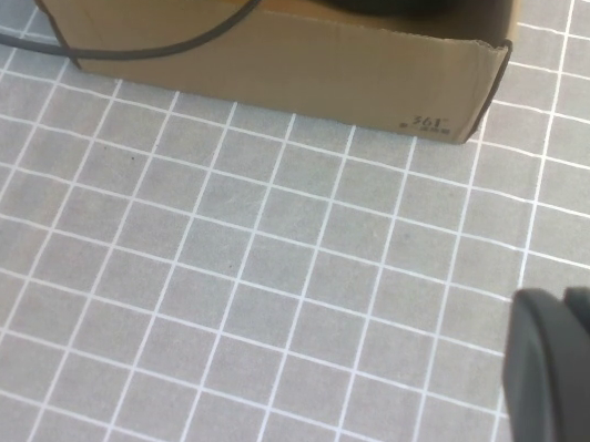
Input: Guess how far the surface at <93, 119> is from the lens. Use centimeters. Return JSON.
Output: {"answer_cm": 53.2}
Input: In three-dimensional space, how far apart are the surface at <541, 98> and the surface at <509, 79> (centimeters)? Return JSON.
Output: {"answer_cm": 2.9}
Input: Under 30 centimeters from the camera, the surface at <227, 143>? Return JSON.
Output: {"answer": false}
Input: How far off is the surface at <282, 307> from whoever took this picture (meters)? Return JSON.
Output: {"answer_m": 0.471}
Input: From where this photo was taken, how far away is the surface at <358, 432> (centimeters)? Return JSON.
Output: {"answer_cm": 43.9}
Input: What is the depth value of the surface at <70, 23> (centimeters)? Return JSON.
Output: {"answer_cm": 48.1}
